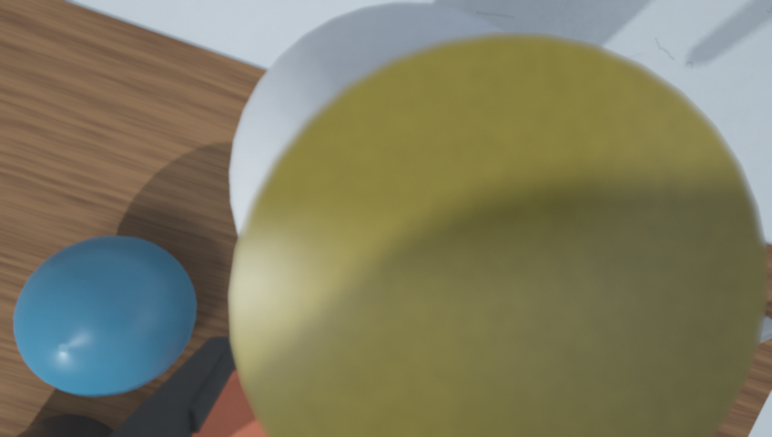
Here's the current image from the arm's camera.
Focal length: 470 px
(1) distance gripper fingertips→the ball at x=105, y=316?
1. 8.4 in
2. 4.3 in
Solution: 2
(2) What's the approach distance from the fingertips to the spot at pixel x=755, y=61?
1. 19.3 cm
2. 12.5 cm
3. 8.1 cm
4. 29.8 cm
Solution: 2
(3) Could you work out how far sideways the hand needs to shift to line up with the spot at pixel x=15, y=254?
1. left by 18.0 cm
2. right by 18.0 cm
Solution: 1
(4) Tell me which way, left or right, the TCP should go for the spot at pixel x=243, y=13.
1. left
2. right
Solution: 1
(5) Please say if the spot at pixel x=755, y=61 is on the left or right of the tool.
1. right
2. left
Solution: 1
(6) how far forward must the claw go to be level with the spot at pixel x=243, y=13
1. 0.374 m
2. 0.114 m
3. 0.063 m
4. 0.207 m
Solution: 2
